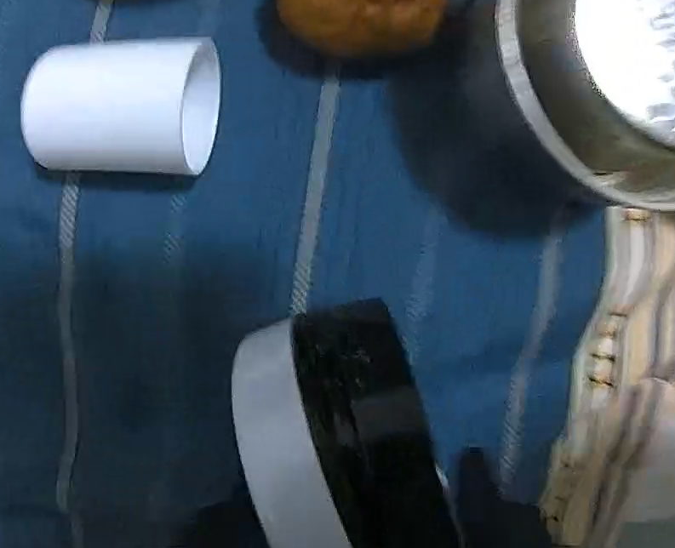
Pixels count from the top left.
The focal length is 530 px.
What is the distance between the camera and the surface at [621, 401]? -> Maybe 15.3 cm.
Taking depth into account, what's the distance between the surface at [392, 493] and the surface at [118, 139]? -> Around 10.1 cm.
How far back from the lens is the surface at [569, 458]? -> 15.5 cm from the camera.
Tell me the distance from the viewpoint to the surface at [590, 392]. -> The depth is 15.2 cm.
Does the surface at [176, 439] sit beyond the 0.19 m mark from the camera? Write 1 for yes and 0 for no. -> 0
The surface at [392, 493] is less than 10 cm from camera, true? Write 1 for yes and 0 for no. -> 1
